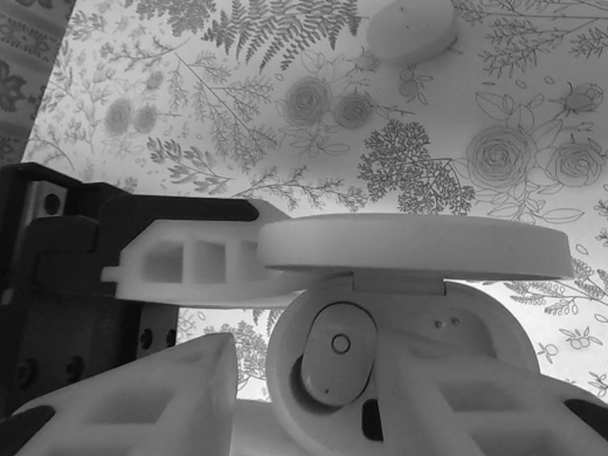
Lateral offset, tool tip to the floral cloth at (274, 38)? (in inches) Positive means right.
-0.8

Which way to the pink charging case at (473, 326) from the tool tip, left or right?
right

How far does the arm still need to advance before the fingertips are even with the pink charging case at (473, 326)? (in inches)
0.3

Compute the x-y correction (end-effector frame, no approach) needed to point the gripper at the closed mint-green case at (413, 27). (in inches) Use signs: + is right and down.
2.9, -1.4

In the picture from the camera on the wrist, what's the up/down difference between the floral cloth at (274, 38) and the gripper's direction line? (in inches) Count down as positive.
-0.6

